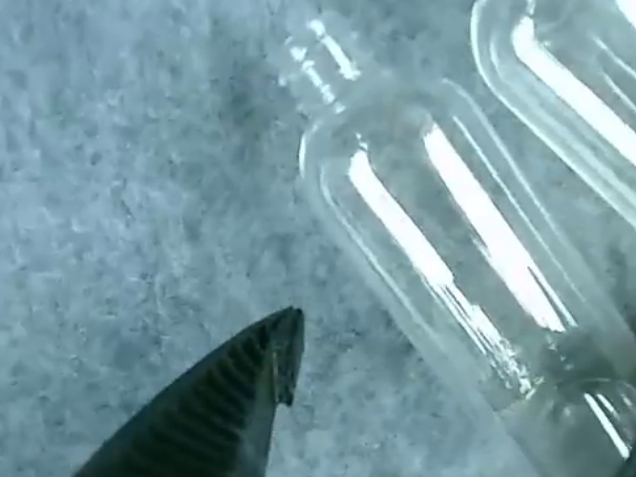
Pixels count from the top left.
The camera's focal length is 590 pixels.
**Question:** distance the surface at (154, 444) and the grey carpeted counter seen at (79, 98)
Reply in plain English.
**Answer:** Roughly 8.8 cm in a straight line.

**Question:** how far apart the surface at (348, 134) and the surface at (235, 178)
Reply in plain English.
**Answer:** I get 3.0 cm.

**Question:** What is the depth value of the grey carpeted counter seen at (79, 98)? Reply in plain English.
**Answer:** The camera is 14.2 cm from the grey carpeted counter seen at (79, 98).

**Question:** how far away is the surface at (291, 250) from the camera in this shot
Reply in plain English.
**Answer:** About 14.9 cm.

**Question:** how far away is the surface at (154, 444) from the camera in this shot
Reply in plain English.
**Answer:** It's about 9.0 cm away.

